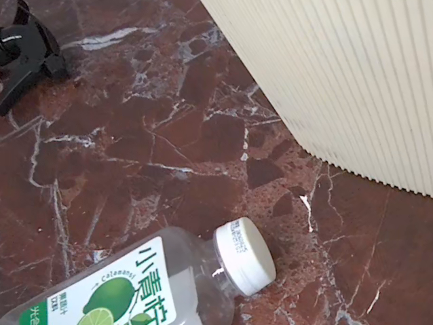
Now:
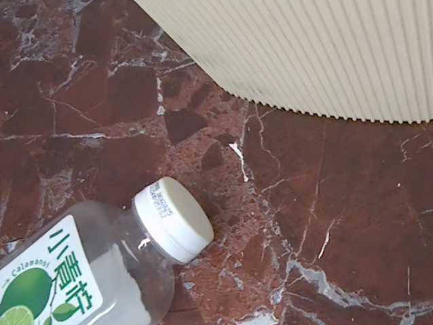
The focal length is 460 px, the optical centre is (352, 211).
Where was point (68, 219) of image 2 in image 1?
[157, 240]
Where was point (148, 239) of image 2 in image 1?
[222, 269]
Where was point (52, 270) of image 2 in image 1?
[136, 282]
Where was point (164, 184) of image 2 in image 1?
[243, 224]
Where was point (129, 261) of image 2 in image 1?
[200, 286]
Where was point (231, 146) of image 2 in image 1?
[302, 198]
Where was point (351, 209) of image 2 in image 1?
[402, 273]
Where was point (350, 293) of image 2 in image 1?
out of view
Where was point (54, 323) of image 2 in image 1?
out of view
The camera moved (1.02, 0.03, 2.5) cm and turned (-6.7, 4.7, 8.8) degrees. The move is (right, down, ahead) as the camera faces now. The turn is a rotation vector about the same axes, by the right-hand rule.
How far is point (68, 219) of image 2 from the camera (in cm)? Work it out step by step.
In image 1: (157, 240)
Lens distortion: small
Corrected for the turn = (157, 240) rotated by (6.7, -4.7, -8.8) degrees = (115, 220)
Disparity in x = 115 - 68 = 47 px
Pixels from centre = 115 - 352 = -237 px
Depth = (focal length · move right - pixels from centre · move ahead) / disparity = (460 · 1.02 - (-237) · 2.5) / 47 = (469.2 - (-592.5)) / 47 = 1061.7 / 47 = 22.6 cm
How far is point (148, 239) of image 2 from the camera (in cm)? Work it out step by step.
In image 1: (222, 269)
Lens distortion: small
Corrected for the turn = (222, 269) rotated by (6.7, -4.7, -8.8) degrees = (188, 238)
Disparity in x = 188 - 148 = 40 px
Pixels from centre = 188 - 352 = -164 px
Depth = (focal length · move right - pixels from centre · move ahead) / disparity = (460 · 1.02 - (-164) · 2.5) / 40 = (469.2 - (-410)) / 40 = 879.2 / 40 = 22.0 cm
